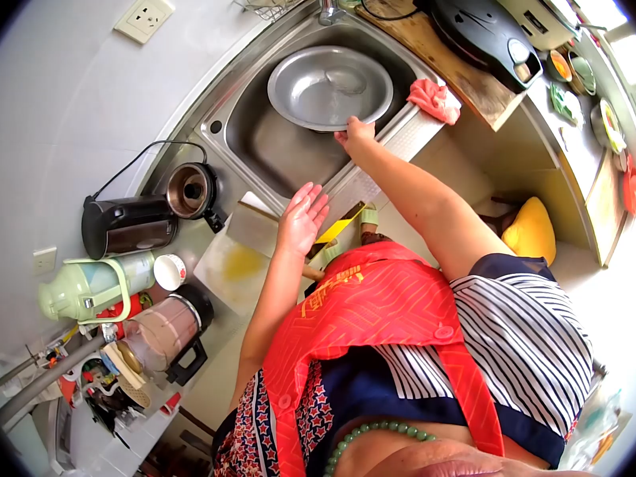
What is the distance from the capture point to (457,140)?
1.324 meters

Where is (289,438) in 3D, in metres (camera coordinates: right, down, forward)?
(-0.026, 0.179, 0.164)

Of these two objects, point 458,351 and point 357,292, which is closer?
point 458,351

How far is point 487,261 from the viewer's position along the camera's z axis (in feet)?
0.653

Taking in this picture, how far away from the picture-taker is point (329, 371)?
0.697 feet

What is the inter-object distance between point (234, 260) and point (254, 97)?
1.519 feet

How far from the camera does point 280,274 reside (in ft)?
1.406

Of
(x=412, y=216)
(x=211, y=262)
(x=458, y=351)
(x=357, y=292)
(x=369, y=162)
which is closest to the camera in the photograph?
(x=458, y=351)

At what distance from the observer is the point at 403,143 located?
534mm

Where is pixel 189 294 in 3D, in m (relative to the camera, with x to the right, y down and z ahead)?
(-0.378, 0.165, 0.637)

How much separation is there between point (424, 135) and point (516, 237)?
2.216 ft

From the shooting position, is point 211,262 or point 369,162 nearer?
point 369,162

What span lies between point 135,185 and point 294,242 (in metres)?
0.526

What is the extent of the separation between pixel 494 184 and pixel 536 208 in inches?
19.08

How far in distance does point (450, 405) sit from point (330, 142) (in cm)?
73.7

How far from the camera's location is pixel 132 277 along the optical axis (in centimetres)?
54.6

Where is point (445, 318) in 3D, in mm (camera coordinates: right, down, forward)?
(115, 72, 192)

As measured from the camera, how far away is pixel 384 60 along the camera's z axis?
0.550m

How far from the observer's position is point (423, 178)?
33.9cm

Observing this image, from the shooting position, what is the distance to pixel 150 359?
24.74 inches

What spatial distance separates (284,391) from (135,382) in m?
0.751

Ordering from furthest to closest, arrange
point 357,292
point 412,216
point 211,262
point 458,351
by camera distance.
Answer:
point 211,262 → point 412,216 → point 357,292 → point 458,351

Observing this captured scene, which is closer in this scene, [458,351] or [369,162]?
[458,351]
